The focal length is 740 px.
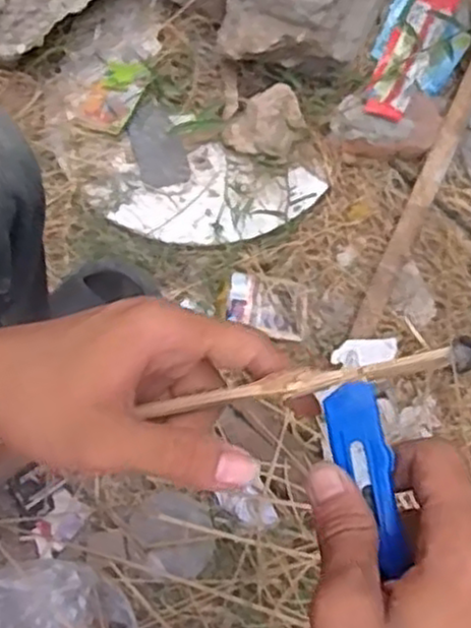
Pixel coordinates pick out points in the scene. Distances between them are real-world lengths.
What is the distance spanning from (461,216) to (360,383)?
643 mm

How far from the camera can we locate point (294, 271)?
881 mm

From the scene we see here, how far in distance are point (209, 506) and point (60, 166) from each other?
440 mm

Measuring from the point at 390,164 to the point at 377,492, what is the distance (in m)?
0.68

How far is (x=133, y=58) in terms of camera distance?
3.092ft

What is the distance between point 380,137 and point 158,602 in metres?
0.58

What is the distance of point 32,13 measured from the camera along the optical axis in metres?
0.82

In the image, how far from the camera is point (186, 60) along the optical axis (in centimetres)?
91.9

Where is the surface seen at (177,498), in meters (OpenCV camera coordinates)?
(-0.065, 0.205, 0.810)

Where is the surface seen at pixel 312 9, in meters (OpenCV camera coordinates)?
(0.081, -0.327, 0.807)

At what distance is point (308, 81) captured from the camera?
91.3cm

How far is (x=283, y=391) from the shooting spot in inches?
12.31

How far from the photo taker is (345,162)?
0.92 metres

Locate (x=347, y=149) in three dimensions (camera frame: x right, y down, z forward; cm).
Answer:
(13.3, -19.7, 90.3)

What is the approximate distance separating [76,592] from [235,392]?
0.50 meters

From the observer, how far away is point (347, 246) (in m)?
0.89

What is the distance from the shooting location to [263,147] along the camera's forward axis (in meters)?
0.90

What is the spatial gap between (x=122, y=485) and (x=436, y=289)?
1.405 feet
